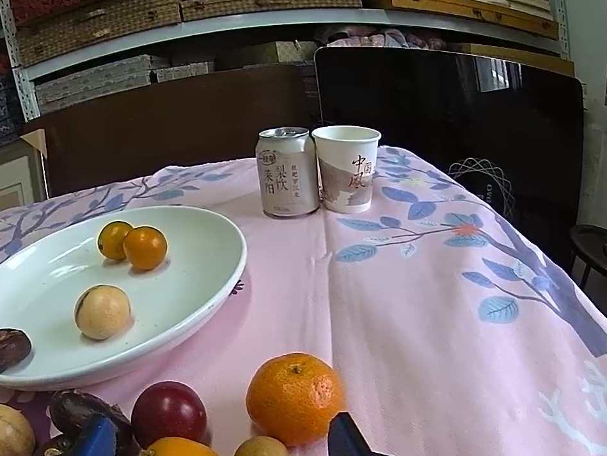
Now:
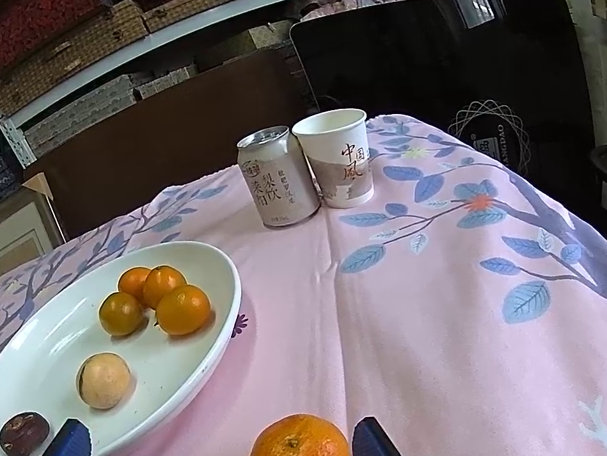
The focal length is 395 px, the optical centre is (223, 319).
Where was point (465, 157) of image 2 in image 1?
[458, 194]
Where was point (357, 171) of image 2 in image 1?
[361, 182]
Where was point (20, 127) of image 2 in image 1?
[32, 80]
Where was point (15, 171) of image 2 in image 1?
[16, 123]
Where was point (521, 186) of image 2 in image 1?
[504, 225]
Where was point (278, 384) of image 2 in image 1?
[271, 338]
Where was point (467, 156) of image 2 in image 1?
[460, 193]
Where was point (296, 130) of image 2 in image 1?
[315, 134]
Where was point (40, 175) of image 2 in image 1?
[40, 132]
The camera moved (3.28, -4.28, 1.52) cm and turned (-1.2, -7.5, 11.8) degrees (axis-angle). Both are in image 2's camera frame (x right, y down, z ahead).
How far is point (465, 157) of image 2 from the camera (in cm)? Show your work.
Match in image 1: (458, 194)
Lens distortion: too large to triangulate
Depth ~ 32.2 cm
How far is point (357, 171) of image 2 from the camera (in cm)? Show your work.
Match in image 1: (361, 182)
Lens distortion: too large to triangulate
Depth ~ 33.4 cm
